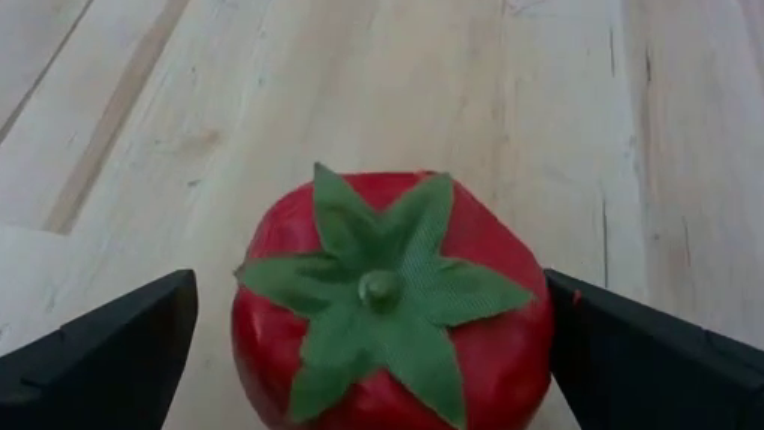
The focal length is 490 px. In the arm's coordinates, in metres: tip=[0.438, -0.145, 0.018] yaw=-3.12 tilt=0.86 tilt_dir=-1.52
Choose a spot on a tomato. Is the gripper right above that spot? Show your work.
Tomato: at (385, 319)
Going straight down, the gripper lands at: (366, 286)
Offset right in the image: about 0.002 m
Offset up in the image: about -0.015 m
Image right, in the arm's axes = (cos(yaw), sin(yaw)) = (cos(-3.12), sin(-3.12)) = (-1.000, -0.022)
Image up, in the arm's axes = (-sin(yaw), cos(yaw)) = (0.022, -1.000)
Move = offset right * image right + offset up * image up = 0.002 * (-1.000, -0.022) + (-0.015) * (0.022, -1.000) = (-0.002, 0.015) m
New position = tip + move = (0.438, -0.145) + (-0.002, 0.015) = (0.436, -0.130) m
Length of the move = sqrt((-0.002)^2 + 0.015^2) = 0.015 m
Lined up (within 0.02 m)? 0.015 < 0.02, so yes
